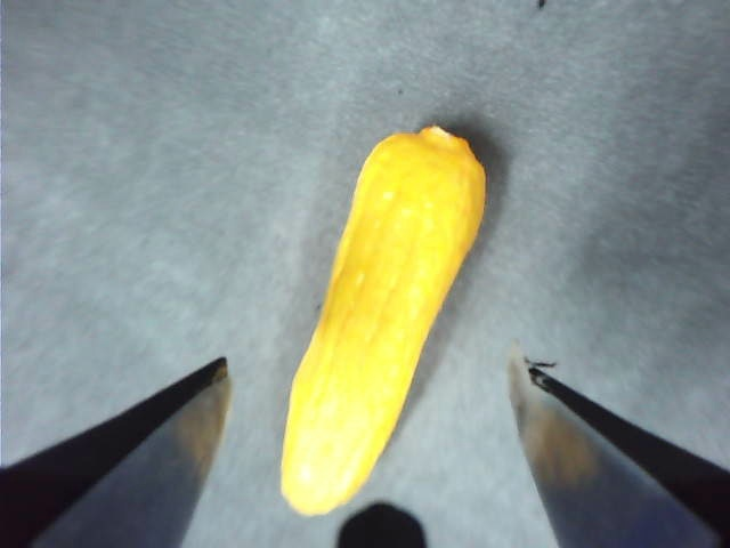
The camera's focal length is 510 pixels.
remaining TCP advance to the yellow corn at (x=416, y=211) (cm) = 3.5
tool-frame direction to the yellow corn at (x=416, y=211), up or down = up
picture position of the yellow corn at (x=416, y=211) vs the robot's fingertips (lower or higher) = higher
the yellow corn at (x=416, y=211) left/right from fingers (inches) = 0.5 to the right
